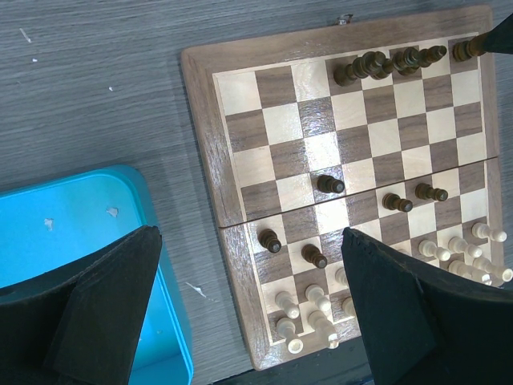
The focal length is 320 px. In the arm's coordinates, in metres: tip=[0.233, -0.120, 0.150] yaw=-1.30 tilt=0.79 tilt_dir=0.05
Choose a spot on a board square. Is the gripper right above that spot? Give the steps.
Board square: pixel (275, 82)
Going straight down, the gripper lands at: (222, 201)
Error right in the picture ≈ 0.043 m
Error up in the picture ≈ 0.096 m
Picture right, in the arm's axes = (cos(yaw), sin(yaw)) = (cos(-1.30), sin(-1.30)) = (0.267, -0.964)
Picture up, in the arm's axes = (-sin(yaw), cos(yaw)) = (0.964, 0.267)
Move = error right × picture right + error up × picture up = 0.043 × (0.267, -0.964) + 0.096 × (0.964, 0.267) = (0.104, -0.016) m
Target = tip + move = (0.233, -0.120) + (0.104, -0.016) = (0.337, -0.136) m
Length of the move = √(0.104² + (-0.016)²) = 0.105 m
Lined up (within 0.02 m)? 0.105 ≥ 0.02, so no
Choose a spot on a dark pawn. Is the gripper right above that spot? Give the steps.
Dark pawn: pixel (310, 253)
Going straight down, the gripper lands at: (222, 201)
Error right in the picture ≈ 0.075 m
Error up in the picture ≈ -0.046 m
Picture right, in the arm's axes = (cos(yaw), sin(yaw)) = (cos(-1.30), sin(-1.30)) = (0.267, -0.964)
Picture up, in the arm's axes = (-sin(yaw), cos(yaw)) = (0.964, 0.267)
Move = error right × picture right + error up × picture up = 0.075 × (0.267, -0.964) + (-0.046) × (0.964, 0.267) = (-0.024, -0.085) m
Target = tip + move = (0.233, -0.120) + (-0.024, -0.085) = (0.209, -0.205) m
Length of the move = √((-0.024)² + (-0.085)²) = 0.088 m
Lined up (within 0.02 m)? 0.088 ≥ 0.02, so no
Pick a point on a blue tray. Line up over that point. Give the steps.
Blue tray: pixel (70, 206)
Going straight down, the gripper lands at: (222, 201)
Error right in the picture ≈ -0.121 m
Error up in the picture ≈ -0.005 m
Picture right, in the arm's axes = (cos(yaw), sin(yaw)) = (cos(-1.30), sin(-1.30)) = (0.267, -0.964)
Picture up, in the arm's axes = (-sin(yaw), cos(yaw)) = (0.964, 0.267)
Move = error right × picture right + error up × picture up = -0.121 × (0.267, -0.964) + (-0.005) × (0.964, 0.267) = (-0.037, 0.115) m
Target = tip + move = (0.233, -0.120) + (-0.037, 0.115) = (0.196, -0.005) m
Length of the move = √((-0.037)² + 0.115²) = 0.121 m
Already lined up (within 0.02 m)? 0.121 ≥ 0.02, so no
